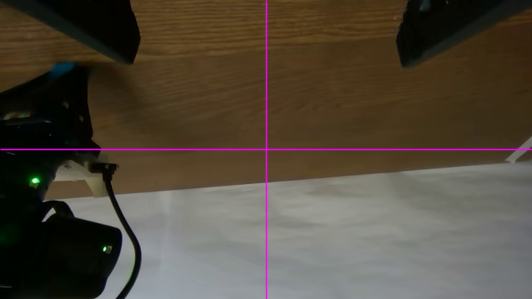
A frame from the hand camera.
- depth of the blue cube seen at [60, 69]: 301 millimeters.
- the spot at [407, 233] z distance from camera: 537 millimeters.
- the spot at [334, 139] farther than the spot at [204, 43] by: 186 millimeters.
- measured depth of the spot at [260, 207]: 613 millimeters.
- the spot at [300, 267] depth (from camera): 540 millimeters.
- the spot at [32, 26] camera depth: 265 millimeters.
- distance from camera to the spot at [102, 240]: 216 millimeters.
